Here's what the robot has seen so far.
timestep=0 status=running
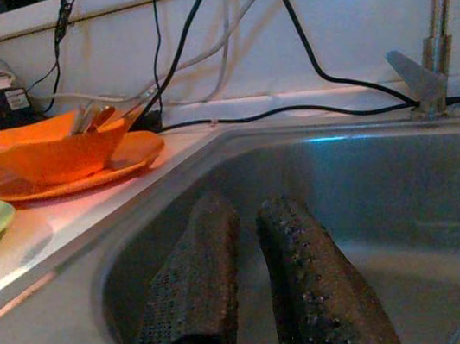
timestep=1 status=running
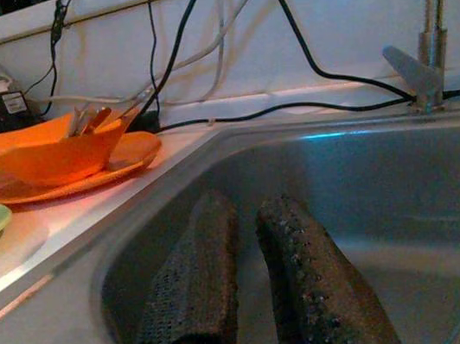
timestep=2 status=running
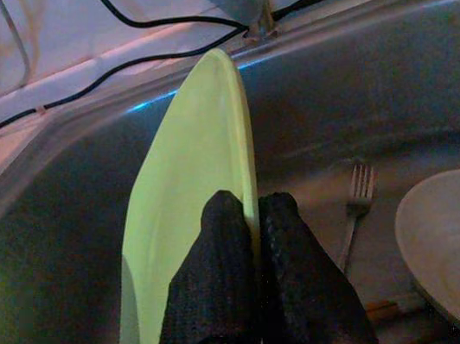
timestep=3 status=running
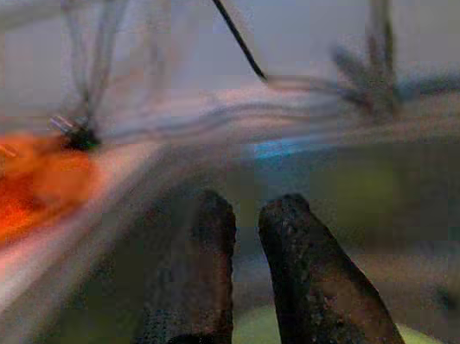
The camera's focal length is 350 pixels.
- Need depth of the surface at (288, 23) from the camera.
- approximately 39.9 cm
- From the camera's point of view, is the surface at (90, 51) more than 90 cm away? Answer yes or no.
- no
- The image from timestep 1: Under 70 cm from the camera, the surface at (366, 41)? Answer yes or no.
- yes
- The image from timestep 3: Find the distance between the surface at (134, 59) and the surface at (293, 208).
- approximately 42.6 cm
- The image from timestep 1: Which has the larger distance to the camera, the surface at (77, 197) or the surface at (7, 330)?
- the surface at (77, 197)
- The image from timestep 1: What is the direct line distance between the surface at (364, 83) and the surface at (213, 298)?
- approximately 44.6 cm
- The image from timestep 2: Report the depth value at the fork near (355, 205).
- approximately 37.1 cm
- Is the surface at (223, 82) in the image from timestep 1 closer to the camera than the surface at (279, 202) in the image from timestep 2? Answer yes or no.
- no
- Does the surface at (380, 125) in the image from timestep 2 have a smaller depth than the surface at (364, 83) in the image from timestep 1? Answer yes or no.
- yes
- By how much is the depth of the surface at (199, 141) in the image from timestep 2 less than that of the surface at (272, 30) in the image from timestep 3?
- 22.7 cm
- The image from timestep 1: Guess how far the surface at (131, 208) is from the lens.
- approximately 29.4 cm
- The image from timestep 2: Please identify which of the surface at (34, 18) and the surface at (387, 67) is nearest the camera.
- the surface at (387, 67)
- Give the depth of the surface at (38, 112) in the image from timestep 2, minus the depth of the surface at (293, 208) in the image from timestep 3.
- 34.4 cm
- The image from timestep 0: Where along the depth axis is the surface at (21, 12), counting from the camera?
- approximately 60.0 cm
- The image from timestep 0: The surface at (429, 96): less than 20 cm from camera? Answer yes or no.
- no
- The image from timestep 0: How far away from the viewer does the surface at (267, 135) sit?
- approximately 44.2 cm
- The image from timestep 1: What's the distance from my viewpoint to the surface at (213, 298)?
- approximately 6.0 cm
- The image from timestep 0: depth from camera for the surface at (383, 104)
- approximately 44.5 cm
